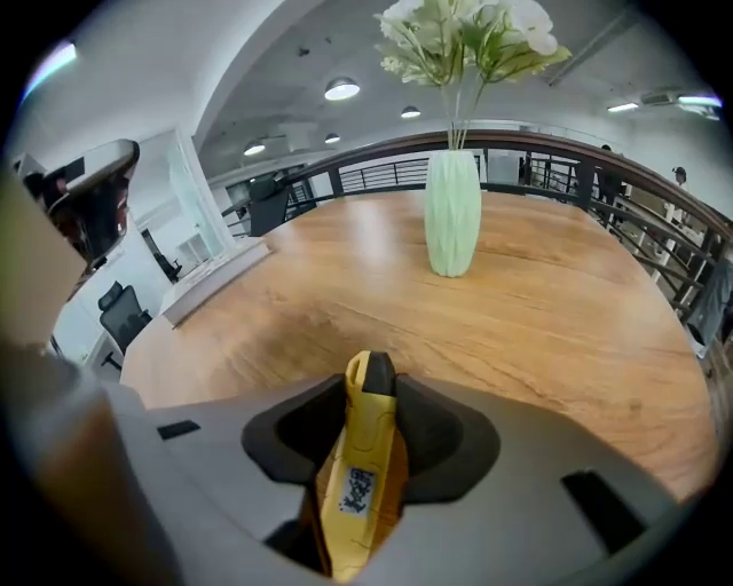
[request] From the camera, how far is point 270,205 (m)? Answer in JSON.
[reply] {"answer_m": 1.09}
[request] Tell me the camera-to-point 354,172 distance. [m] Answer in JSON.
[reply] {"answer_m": 6.63}
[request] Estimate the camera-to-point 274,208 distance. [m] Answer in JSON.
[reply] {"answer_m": 1.07}
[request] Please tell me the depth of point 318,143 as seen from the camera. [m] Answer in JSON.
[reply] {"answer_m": 4.85}
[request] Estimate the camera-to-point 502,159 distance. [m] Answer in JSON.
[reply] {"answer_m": 4.76}
